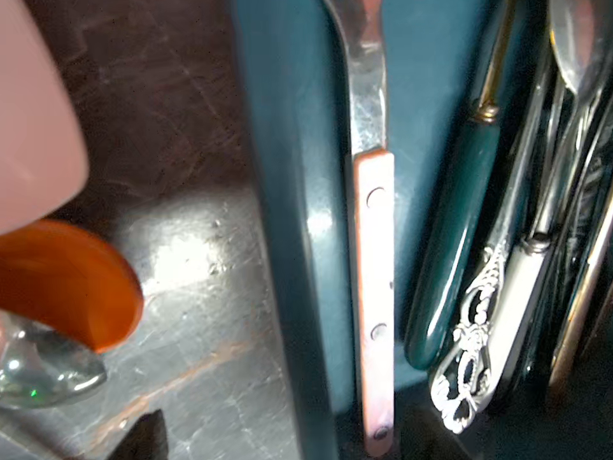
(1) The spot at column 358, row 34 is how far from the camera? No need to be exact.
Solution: 0.10 m
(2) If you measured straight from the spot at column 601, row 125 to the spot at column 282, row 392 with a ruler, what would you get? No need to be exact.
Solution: 0.13 m
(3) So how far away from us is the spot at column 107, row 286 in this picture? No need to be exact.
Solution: 0.10 m
